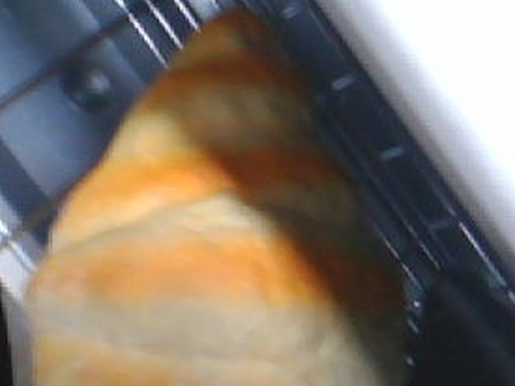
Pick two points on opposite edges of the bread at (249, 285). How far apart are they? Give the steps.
Physical size ~ 7.8 cm
Edge pixels: (30, 285), (405, 285)
Apparent size = 405 - 30 = 375 px
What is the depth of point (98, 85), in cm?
26.7
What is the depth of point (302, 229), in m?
0.17
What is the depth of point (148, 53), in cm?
28.4
